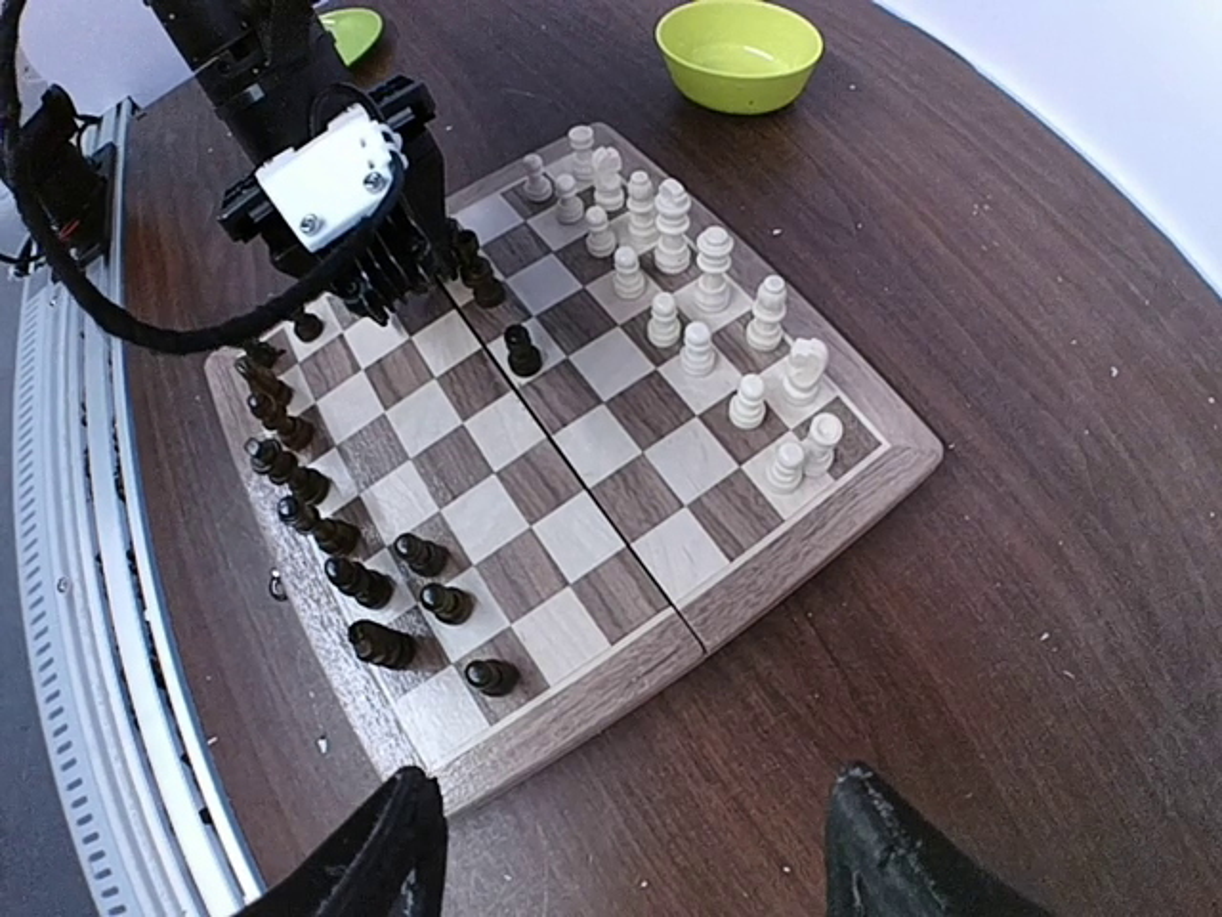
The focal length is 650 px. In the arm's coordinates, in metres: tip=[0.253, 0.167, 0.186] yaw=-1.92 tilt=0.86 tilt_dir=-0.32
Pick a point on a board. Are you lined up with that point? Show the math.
Board: pixel (600, 505)
Going straight down, the gripper lands at: (649, 765)
Offset right in the image ≈ -0.017 m
Offset up in the image ≈ 0.109 m
Image right, in the arm's axes = (cos(yaw), sin(yaw)) = (cos(-1.92), sin(-1.92)) = (-0.342, -0.940)
Image up, in the arm's axes = (-sin(yaw), cos(yaw)) = (0.940, -0.342)
Move = offset right · image right + offset up · image up = -0.017 · (-0.342, -0.940) + 0.109 · (0.940, -0.342) = (0.108, -0.021) m
New position = tip + move = (0.253, 0.167) + (0.108, -0.021) = (0.361, 0.146) m
Distance to move = √(0.108² + (-0.021)²) = 0.110 m
Lined up (within 0.02 m)? 0.110 ≥ 0.02, so no
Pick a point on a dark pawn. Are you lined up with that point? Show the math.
Dark pawn: pixel (489, 677)
Going straight down, the gripper lands at: (649, 765)
Offset right in the image ≈ -0.057 m
Offset up in the image ≈ 0.034 m
Image right, in the arm's axes = (cos(yaw), sin(yaw)) = (cos(-1.92), sin(-1.92)) = (-0.342, -0.940)
Image up, in the arm's axes = (-sin(yaw), cos(yaw)) = (0.940, -0.342)
Move = offset right · image right + offset up · image up = -0.057 · (-0.342, -0.940) + 0.034 · (0.940, -0.342) = (0.051, 0.042) m
New position = tip + move = (0.253, 0.167) + (0.051, 0.042) = (0.304, 0.209) m
Distance to move = √(0.051² + 0.042²) = 0.066 m
Lined up (within 0.02 m)? 0.066 ≥ 0.02, so no
